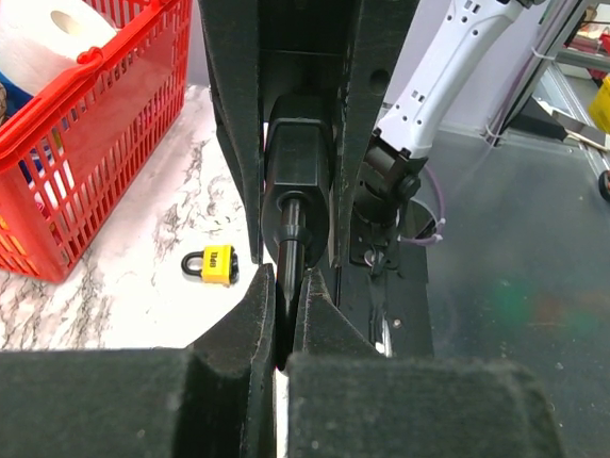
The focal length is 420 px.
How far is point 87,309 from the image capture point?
18.85 inches

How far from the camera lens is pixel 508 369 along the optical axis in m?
0.033

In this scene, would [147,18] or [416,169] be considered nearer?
[147,18]

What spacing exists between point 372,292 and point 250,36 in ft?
1.488

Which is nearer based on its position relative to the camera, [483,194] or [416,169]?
[416,169]

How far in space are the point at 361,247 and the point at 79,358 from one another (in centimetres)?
56.7

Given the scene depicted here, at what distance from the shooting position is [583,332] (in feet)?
1.873

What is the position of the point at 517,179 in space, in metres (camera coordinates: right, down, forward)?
(0.397, -0.092, 0.765)

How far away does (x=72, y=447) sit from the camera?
0.030m

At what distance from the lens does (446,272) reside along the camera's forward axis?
1.965 ft

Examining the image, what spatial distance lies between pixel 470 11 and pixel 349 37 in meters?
0.343

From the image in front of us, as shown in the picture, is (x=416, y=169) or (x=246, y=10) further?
(x=416, y=169)

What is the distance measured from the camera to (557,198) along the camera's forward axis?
0.750 m

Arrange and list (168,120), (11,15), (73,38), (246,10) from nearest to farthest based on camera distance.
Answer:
1. (246,10)
2. (11,15)
3. (73,38)
4. (168,120)

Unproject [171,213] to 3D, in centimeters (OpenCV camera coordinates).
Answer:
(-18.6, -2.2, 58.4)

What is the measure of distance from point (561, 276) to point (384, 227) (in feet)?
0.940

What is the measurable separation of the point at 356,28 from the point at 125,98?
1.356ft

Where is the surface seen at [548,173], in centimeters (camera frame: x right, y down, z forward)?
(47.2, -10.8, 79.4)

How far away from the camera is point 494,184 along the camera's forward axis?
0.745m

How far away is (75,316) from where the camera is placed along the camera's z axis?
470 mm

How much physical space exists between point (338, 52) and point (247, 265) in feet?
1.327

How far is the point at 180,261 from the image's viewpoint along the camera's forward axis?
21.23 inches

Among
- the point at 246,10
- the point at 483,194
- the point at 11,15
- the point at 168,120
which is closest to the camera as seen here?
the point at 246,10
